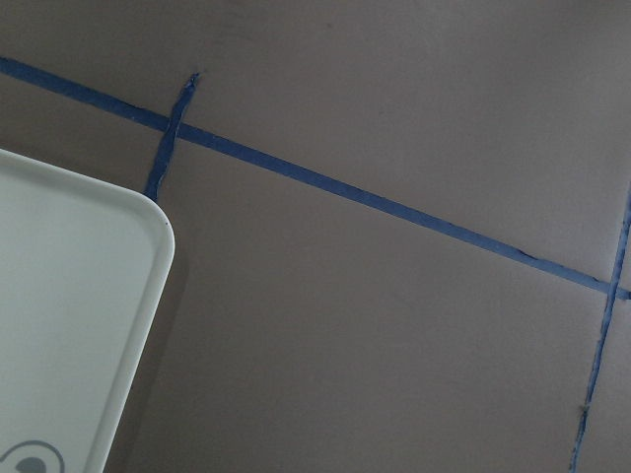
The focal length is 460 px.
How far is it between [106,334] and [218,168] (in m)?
0.124

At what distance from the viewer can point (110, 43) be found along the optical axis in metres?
0.282

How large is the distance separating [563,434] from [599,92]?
0.306m

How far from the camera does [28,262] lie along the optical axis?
0.264m

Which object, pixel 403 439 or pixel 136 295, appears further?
pixel 403 439

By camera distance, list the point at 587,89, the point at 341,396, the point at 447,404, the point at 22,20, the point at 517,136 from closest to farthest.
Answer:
the point at 22,20 → the point at 341,396 → the point at 447,404 → the point at 517,136 → the point at 587,89

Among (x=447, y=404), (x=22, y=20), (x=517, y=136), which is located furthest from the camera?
(x=517, y=136)

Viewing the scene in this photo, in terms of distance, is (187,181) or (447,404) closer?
(187,181)

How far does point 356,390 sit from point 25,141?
0.268 meters

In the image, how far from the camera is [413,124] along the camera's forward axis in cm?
35.0

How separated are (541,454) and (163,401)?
31.4 centimetres

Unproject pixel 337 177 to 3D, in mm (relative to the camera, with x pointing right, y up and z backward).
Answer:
(16, 44, -330)

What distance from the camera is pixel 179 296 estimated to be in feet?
0.963

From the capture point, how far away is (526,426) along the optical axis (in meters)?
0.382

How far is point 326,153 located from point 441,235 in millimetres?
111

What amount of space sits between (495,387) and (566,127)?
0.761 ft

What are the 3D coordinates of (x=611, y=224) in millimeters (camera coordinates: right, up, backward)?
(269, 14, -417)

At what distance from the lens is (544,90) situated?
15.45 inches

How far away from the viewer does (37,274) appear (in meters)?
0.266

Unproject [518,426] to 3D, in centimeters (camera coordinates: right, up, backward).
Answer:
(16.7, -15.5, -37.9)

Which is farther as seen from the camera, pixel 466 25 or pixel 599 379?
pixel 599 379

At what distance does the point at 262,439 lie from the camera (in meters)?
0.310

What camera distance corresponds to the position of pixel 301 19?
1.057ft
